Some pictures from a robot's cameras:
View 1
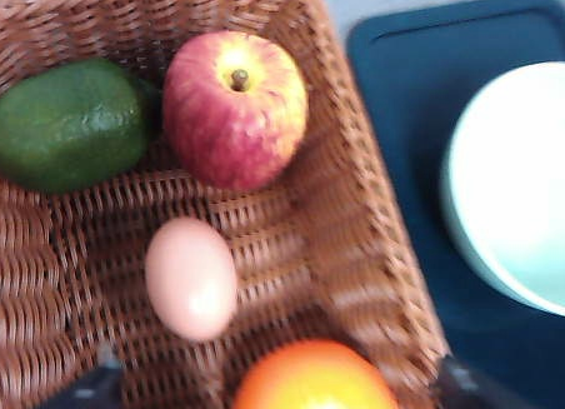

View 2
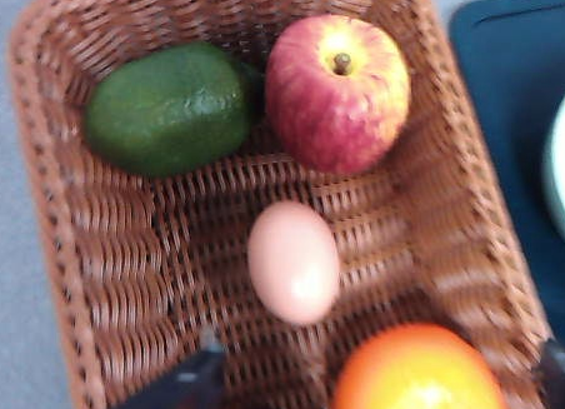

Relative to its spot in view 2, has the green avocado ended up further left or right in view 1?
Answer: Left
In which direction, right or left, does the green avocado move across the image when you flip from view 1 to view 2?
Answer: Right
